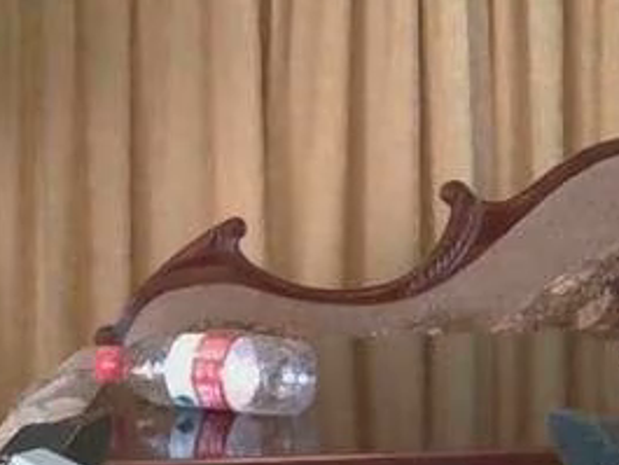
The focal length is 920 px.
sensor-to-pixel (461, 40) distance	2.77 m
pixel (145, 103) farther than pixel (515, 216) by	0.46 m
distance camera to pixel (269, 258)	2.82 m
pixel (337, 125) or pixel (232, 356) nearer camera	Pixel (232, 356)
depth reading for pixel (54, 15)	2.72 m
